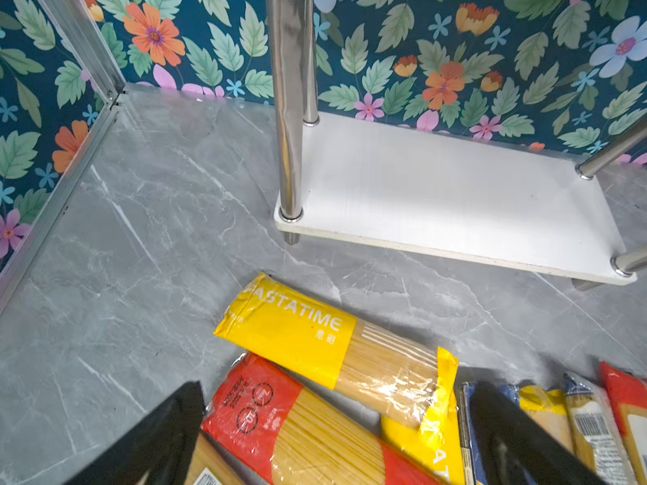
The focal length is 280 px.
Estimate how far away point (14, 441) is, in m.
0.269
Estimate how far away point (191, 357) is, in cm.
32.3
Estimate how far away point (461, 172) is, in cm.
42.1
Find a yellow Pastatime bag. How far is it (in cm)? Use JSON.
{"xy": [384, 370], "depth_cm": 29.8}
